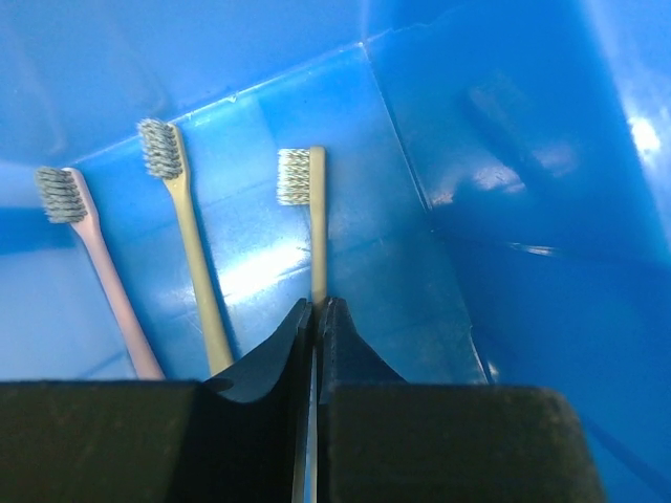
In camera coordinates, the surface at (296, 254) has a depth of 14.9 centimeters.
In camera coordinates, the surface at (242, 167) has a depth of 14.6 centimeters.
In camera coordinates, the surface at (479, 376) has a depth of 15.1 centimeters.
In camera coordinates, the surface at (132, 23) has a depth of 9.1 centimeters.
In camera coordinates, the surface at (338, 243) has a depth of 14.8 centimeters.
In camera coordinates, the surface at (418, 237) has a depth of 14.7 centimeters.
